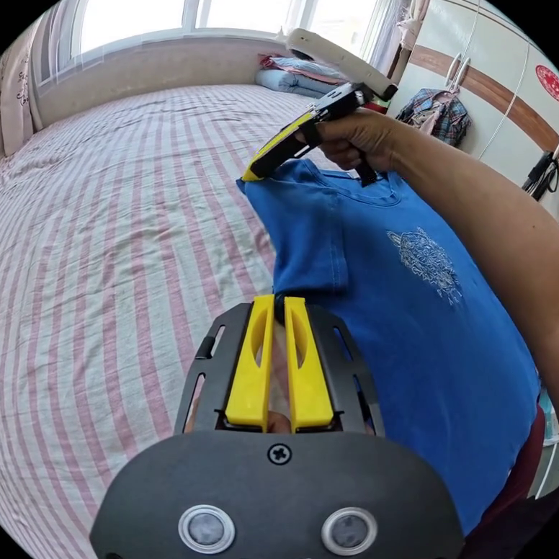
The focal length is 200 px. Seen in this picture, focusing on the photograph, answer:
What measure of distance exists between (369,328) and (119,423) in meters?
0.383

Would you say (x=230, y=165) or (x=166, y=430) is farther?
(x=230, y=165)

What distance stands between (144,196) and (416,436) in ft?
2.322

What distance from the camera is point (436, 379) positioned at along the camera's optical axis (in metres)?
0.265

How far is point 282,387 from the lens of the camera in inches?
9.33

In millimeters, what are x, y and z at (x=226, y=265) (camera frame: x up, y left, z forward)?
(24, 88, 331)

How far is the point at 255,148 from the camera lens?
0.581 m

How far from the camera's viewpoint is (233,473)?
3.8 centimetres

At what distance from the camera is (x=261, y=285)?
1.049 feet

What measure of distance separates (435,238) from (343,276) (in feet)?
1.358

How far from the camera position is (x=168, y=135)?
58.2 cm

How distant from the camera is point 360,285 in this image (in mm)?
337

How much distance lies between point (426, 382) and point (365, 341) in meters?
0.143

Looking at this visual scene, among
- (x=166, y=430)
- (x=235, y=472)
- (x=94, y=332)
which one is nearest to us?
(x=235, y=472)

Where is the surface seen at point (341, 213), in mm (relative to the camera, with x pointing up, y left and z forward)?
(149, -138, 435)

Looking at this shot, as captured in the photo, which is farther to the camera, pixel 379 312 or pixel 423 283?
pixel 423 283

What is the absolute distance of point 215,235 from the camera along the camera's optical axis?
1.183 ft

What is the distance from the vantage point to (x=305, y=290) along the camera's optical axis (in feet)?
0.978

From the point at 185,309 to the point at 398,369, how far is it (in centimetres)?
34.0

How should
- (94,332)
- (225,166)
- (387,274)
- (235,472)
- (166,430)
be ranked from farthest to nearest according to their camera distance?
(225,166) → (387,274) → (94,332) → (166,430) → (235,472)

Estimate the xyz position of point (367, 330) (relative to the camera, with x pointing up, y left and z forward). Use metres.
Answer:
(-0.077, -0.139, 0.294)

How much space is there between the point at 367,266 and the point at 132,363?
41.7cm

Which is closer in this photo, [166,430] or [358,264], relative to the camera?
[166,430]
